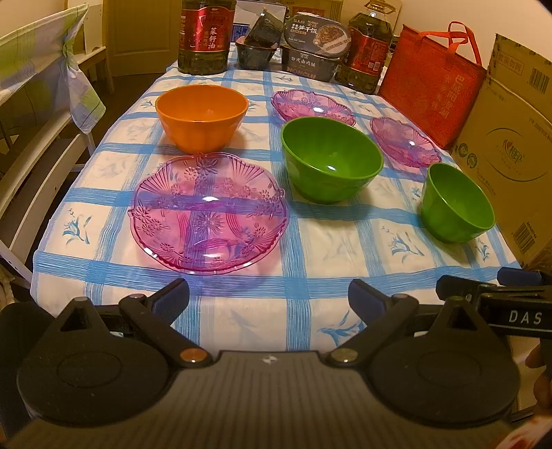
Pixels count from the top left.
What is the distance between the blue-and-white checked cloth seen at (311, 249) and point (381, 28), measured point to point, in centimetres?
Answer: They're about 75.0 cm apart.
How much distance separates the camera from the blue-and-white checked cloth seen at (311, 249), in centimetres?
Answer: Estimated at 30.8 cm.
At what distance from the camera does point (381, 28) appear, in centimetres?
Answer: Around 58.2 cm.
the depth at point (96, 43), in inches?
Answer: Maybe 41.9 in.
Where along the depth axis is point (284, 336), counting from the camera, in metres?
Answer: Looks like 0.234 m.
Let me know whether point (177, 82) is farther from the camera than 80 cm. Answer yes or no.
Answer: no
